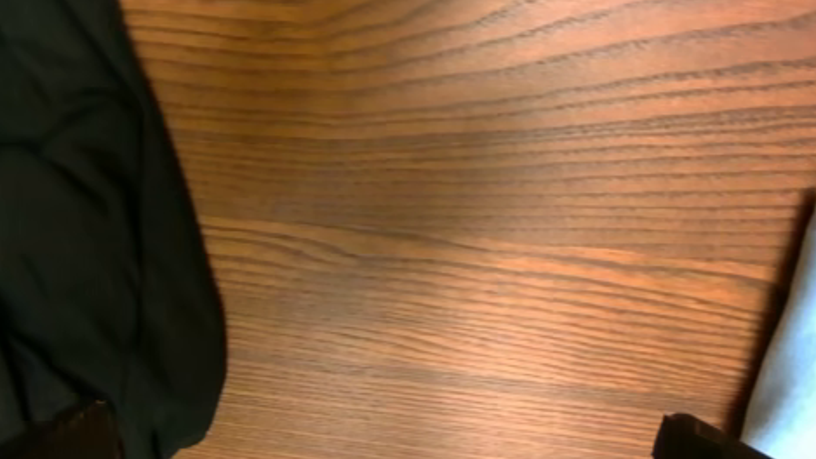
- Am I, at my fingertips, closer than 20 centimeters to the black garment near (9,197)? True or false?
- False.
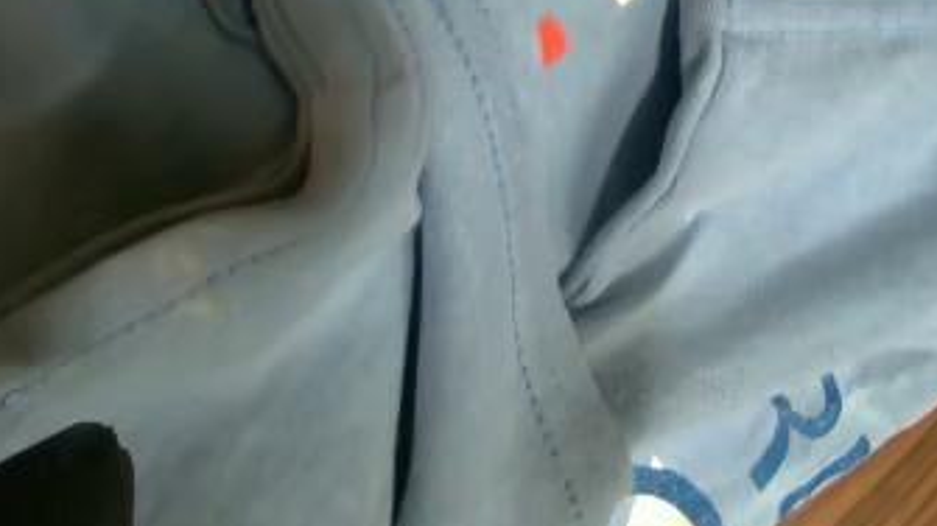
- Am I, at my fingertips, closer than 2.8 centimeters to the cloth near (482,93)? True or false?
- False.
